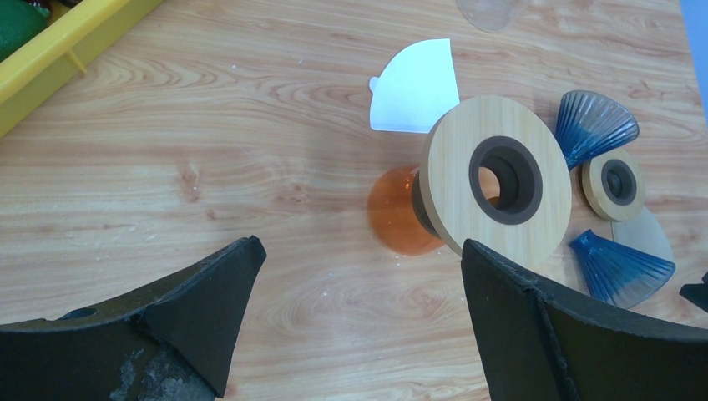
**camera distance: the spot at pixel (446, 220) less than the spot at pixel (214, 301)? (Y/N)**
N

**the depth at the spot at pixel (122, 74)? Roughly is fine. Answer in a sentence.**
The distance from the camera to the spot at pixel (122, 74) is 30 centimeters.

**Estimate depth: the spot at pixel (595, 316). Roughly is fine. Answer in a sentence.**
The camera depth at the spot at pixel (595, 316) is 7 centimeters.

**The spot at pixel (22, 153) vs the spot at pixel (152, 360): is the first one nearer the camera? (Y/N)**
N

